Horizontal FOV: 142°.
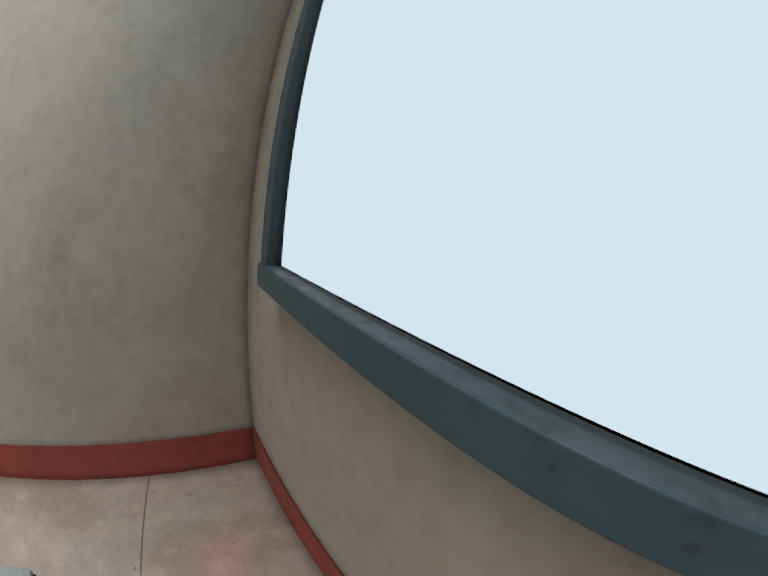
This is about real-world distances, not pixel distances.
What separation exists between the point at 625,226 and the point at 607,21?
124 mm

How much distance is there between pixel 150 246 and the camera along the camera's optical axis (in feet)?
1.925

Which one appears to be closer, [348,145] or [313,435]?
[348,145]

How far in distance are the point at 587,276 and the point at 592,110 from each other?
0.090m

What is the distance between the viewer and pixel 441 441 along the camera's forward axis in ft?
0.770

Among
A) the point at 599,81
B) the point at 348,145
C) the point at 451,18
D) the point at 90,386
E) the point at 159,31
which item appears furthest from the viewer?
the point at 90,386

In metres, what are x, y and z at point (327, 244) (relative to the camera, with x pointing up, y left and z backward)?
(0.051, 0.066, -0.356)

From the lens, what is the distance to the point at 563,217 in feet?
0.471

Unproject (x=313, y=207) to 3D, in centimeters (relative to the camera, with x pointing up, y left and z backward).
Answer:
(10.5, 9.2, -38.7)

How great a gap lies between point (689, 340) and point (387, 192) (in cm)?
24.5

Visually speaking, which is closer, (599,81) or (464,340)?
(599,81)

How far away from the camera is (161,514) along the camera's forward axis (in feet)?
1.745

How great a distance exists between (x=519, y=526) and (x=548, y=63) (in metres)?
0.315

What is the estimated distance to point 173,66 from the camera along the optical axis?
0.491 m

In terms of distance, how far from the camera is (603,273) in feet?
0.418

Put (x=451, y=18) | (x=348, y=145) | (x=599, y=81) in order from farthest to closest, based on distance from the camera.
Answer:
1. (x=348, y=145)
2. (x=451, y=18)
3. (x=599, y=81)

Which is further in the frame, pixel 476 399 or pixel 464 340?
pixel 464 340

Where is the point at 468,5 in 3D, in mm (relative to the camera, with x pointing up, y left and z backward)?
(228, -68, -170)

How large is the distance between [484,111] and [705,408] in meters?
0.215

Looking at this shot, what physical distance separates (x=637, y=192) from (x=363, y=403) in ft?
1.034

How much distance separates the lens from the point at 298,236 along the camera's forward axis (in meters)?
0.430

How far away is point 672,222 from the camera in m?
0.096

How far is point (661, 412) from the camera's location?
0.098 m
